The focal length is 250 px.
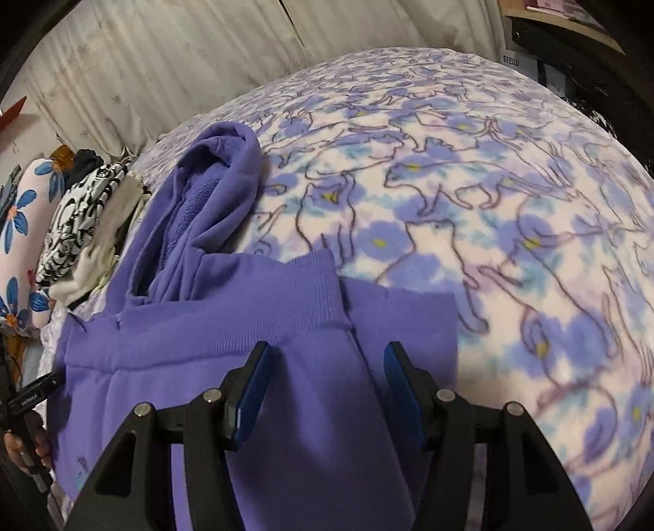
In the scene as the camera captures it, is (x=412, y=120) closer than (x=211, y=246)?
No

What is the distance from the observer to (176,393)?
5.26 inches

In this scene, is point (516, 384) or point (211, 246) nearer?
point (516, 384)

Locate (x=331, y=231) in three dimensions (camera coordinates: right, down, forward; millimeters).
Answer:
(3, -41, 205)

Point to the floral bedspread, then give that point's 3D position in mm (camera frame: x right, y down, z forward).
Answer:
(491,204), at (135, -63, 169)

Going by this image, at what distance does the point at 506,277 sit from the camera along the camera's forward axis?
136 mm

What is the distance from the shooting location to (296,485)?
0.088 metres

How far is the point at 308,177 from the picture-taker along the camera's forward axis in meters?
0.255

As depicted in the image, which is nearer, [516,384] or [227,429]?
[227,429]

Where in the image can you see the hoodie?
[254, 335]

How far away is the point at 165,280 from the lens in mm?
200

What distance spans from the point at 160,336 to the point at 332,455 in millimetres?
151

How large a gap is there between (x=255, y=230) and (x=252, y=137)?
0.133 metres

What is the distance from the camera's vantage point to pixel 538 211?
14.8 centimetres

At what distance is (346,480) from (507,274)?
155 mm

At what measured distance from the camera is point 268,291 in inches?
6.49

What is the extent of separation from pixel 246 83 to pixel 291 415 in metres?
1.258

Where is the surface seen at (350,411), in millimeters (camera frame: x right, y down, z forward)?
(10, 60, 104)

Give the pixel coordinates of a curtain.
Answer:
(164,61)

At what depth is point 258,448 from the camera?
0.327 feet
